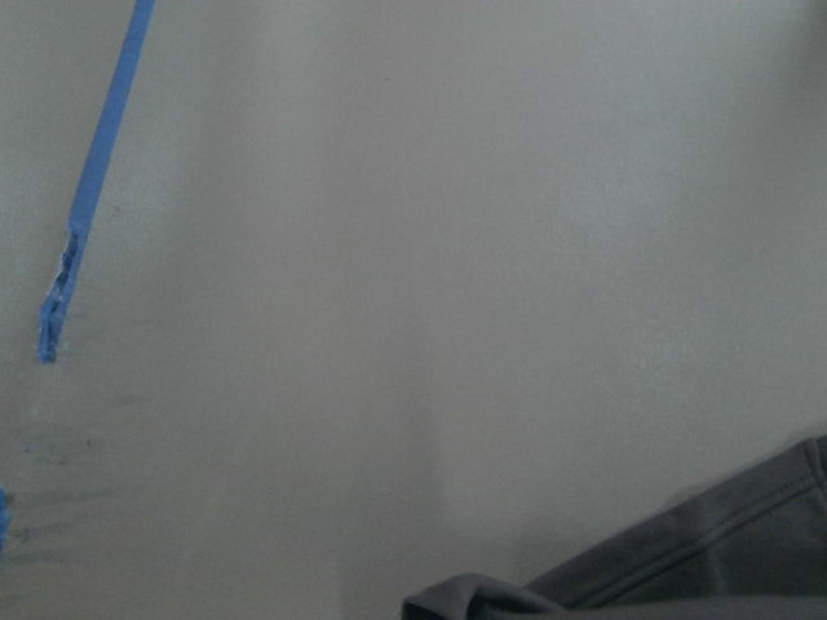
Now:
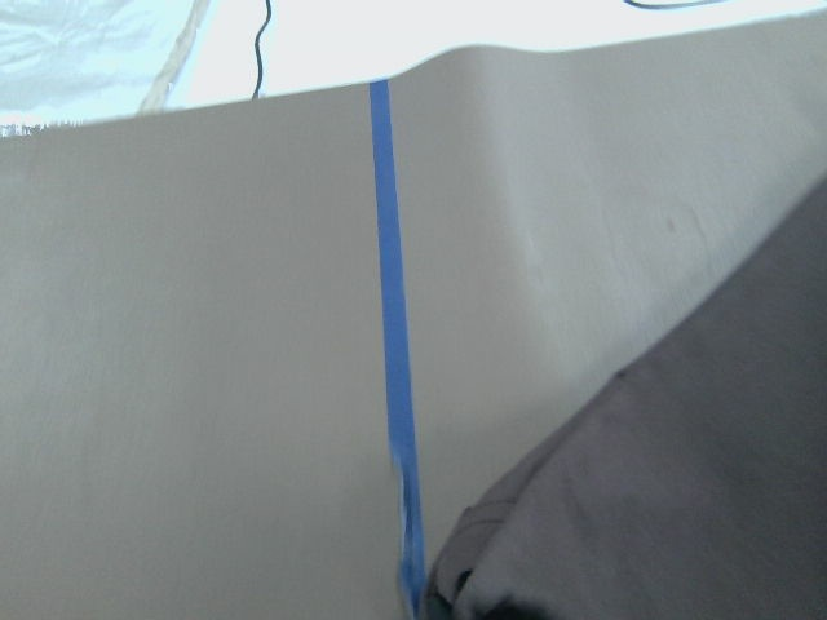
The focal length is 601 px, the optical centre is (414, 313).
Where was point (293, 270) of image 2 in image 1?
[33, 69]
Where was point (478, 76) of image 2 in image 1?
out of view
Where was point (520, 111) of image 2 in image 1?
out of view
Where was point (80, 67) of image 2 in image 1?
out of view
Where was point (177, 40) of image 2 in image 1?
out of view
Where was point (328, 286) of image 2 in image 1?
[62, 87]
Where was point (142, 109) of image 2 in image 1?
out of view
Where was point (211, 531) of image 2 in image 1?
out of view
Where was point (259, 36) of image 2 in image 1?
out of view
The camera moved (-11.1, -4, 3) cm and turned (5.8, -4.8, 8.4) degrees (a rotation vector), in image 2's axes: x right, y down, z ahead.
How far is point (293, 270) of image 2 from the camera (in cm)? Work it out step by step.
Same point in image 1: (33, 69)
Lens distortion: small
With the camera's turn undone = (33, 69) rotated by (-5.8, 4.8, -8.4) degrees = (86, 196)
Parallax in x = 86 − 293 = -207 px
Pixels from centre = 86 − 414 = -328 px
Depth = (focal length × move right − pixels from centre × move ahead) ÷ parallax = (601 × (-11.1) − (-328) × 3) ÷ (-207) = (-6671.1 − (-984)) ÷ (-207) = -5687.1 ÷ (-207) = 27.5 cm
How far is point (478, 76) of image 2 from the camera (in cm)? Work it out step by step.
Same point in image 1: out of view, so can't triangulate
Estimated depth ≈ 31.7 cm
